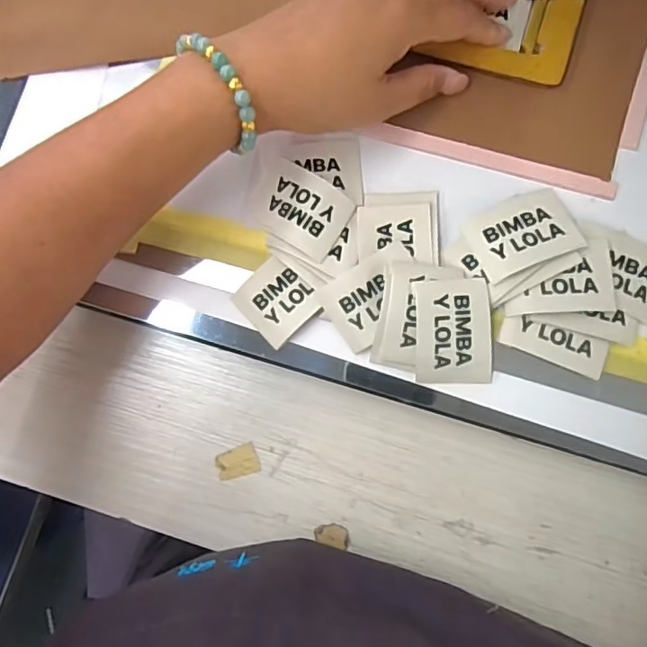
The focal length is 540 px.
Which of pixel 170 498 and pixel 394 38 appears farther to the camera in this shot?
pixel 170 498

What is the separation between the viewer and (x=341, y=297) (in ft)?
0.968

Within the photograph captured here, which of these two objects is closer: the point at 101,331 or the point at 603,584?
the point at 603,584

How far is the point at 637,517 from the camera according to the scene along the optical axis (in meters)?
0.298

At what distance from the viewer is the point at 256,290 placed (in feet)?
1.000

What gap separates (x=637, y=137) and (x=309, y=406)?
0.242 metres

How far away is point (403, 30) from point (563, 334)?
0.176 meters

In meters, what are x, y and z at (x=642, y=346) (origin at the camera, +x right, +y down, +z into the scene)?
(0.172, 0.013, 0.291)

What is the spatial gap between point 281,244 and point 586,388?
0.601 ft

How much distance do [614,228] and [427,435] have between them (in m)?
0.156

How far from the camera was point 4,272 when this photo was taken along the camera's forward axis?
0.237 metres

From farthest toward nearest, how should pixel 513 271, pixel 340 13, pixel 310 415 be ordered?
1. pixel 310 415
2. pixel 513 271
3. pixel 340 13

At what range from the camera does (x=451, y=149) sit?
0.312 metres

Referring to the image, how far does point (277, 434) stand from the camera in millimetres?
321

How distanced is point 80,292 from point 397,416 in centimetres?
18.9

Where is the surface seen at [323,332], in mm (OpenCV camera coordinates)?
(0, 5, 301)

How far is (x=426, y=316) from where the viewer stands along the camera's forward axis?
0.285 metres

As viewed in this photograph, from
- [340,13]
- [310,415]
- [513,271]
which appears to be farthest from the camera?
[310,415]

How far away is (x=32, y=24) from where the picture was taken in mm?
331

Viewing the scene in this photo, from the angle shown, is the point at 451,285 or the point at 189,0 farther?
the point at 189,0

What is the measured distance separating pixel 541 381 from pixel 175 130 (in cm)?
22.6

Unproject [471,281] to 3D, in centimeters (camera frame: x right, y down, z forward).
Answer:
(8.0, -2.3, 29.1)

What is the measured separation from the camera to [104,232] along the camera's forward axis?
25.9 centimetres
